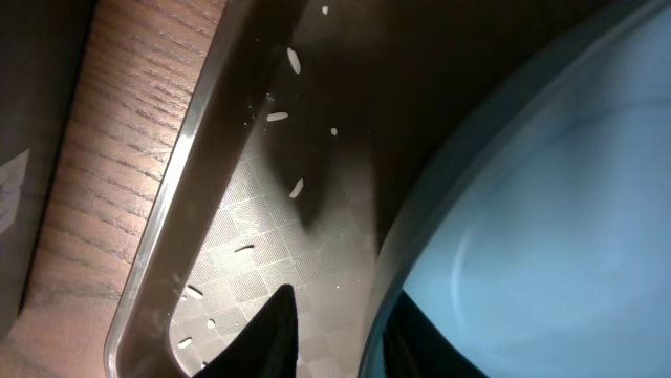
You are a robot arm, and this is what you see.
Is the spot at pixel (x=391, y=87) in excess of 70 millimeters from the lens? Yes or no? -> Yes.
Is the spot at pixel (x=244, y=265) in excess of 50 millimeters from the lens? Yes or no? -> Yes.
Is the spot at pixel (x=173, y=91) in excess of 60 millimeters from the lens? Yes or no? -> Yes.
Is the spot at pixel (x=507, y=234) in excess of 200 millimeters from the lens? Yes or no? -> No.
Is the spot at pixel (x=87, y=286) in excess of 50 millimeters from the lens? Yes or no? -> Yes.
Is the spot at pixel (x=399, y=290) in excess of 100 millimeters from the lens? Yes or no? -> No.
